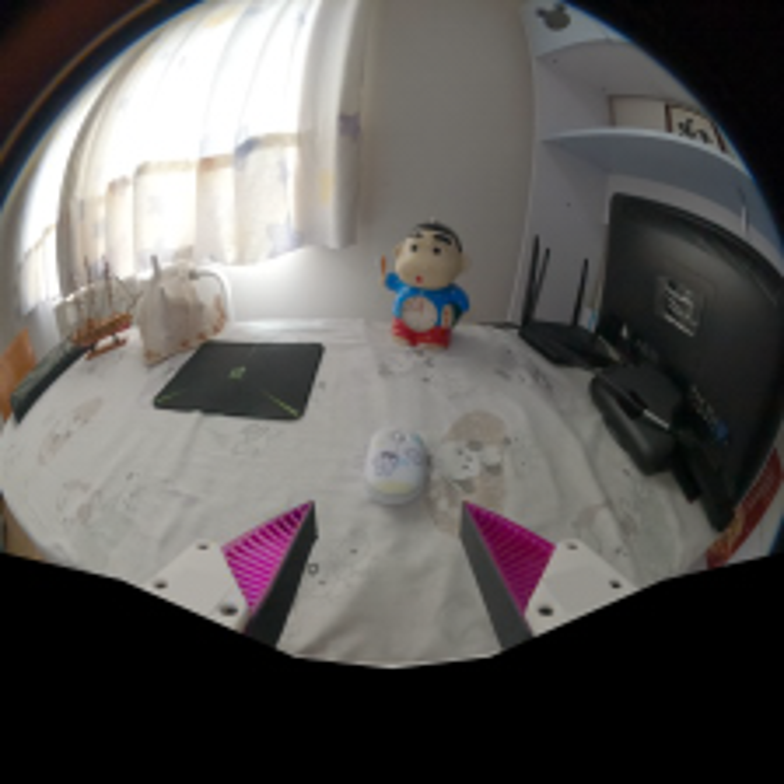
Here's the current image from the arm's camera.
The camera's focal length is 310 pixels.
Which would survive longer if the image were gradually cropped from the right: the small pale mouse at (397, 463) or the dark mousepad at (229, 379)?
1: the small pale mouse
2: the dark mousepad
2
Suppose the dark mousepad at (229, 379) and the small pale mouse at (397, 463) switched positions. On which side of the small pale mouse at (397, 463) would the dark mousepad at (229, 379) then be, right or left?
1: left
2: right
2
